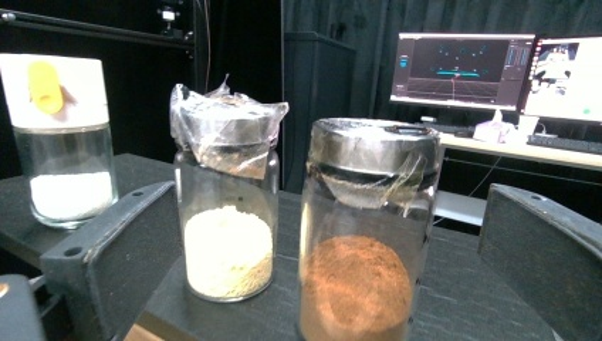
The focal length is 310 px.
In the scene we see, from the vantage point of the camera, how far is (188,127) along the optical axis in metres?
0.148

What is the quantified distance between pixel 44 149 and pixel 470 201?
1.794 metres

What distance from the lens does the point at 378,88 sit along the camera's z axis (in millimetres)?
2009

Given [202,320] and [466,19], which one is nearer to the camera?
[202,320]

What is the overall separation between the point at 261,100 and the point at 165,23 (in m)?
0.494

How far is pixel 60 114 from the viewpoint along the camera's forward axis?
0.689ft

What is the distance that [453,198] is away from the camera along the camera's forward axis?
167.7cm

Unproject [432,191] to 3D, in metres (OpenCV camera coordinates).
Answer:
(0.052, 0.008, 0.121)

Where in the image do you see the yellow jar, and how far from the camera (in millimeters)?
(226,213), 158 millimeters

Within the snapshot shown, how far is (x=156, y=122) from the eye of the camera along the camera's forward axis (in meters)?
1.331

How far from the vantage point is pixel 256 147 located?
153 millimetres

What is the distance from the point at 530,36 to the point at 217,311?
1.784 meters

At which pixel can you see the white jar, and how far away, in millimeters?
[66,139], 218 millimeters

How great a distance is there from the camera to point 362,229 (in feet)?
0.380

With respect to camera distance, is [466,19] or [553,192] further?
[466,19]

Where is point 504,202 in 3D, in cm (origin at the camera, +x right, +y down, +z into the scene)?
(5.4, 0.8, 8.1)

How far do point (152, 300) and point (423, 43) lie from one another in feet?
5.682

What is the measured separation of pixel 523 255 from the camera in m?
0.075

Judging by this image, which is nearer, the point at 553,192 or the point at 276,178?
the point at 276,178
